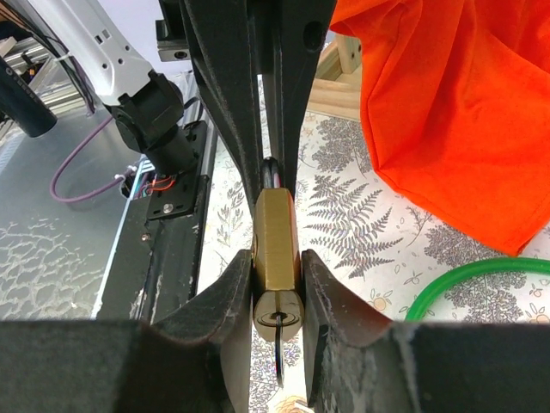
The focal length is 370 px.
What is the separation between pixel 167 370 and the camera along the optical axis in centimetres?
4.3

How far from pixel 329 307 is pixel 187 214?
435mm

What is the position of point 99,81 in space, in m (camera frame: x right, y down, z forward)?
(-0.201, -0.143, 0.427)

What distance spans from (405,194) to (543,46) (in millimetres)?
266

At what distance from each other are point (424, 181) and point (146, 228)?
36.0cm

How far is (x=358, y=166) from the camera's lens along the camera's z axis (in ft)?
1.540

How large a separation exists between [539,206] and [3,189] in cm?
83.8

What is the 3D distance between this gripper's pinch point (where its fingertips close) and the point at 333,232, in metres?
0.276

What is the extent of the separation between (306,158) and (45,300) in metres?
0.388

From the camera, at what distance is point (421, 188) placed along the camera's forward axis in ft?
1.335

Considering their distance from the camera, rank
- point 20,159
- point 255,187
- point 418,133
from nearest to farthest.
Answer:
point 255,187, point 418,133, point 20,159

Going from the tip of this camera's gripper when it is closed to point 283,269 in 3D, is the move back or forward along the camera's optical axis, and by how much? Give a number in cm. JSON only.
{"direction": "back", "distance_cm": 3.7}

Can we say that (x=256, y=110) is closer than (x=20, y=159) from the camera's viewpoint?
Yes

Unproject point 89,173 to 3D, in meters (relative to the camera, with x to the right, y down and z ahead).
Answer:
(-0.319, -0.057, 0.643)

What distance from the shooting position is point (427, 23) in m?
0.329

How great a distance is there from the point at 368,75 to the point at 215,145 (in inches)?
11.84

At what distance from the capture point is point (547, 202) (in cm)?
35.7

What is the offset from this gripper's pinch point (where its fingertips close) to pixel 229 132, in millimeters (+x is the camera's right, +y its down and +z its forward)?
(-22, -54, 22)

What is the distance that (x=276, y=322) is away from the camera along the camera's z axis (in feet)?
0.398

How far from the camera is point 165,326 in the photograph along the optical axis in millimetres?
74

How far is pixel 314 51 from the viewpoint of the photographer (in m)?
0.129

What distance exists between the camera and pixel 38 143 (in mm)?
773

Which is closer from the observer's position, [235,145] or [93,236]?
[235,145]

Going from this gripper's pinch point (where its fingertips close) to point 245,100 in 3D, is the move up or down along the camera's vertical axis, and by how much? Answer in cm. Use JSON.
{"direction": "up", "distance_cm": 5.8}

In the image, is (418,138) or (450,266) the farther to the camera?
(418,138)

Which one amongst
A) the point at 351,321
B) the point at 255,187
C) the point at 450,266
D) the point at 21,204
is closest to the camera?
the point at 351,321

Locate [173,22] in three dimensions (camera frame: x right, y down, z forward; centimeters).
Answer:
(-4.6, -8.2, 16.8)
